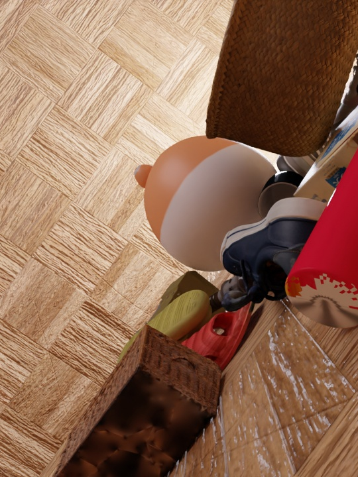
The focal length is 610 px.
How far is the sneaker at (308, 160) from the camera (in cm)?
120.5
